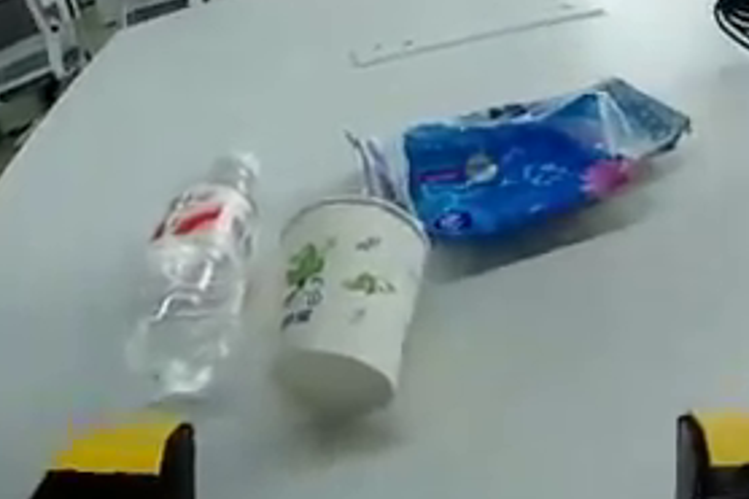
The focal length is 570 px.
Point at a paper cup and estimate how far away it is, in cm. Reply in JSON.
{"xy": [354, 249], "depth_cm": 21.4}
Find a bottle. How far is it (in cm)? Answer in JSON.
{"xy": [206, 236], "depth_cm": 24.9}
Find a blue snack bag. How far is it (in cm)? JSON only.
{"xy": [505, 168], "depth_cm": 29.3}
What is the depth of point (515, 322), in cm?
23.2
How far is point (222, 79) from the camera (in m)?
0.562
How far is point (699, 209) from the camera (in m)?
0.272
